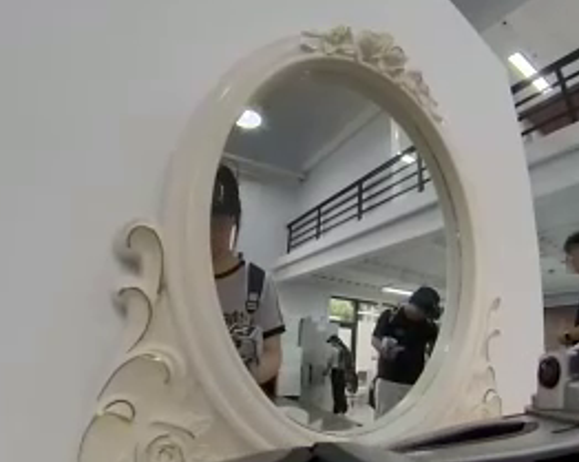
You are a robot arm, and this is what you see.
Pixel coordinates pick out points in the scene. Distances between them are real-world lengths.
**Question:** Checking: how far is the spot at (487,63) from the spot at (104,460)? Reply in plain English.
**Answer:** Roughly 49.8 in in a straight line.

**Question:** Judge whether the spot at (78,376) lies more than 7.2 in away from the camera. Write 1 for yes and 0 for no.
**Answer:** 1

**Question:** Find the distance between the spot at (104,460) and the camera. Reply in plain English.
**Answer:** Looks like 9.5 in.

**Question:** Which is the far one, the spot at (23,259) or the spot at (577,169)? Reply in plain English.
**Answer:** The spot at (577,169) is farther.

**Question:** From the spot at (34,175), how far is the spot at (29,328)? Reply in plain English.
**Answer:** Roughly 6.2 in.

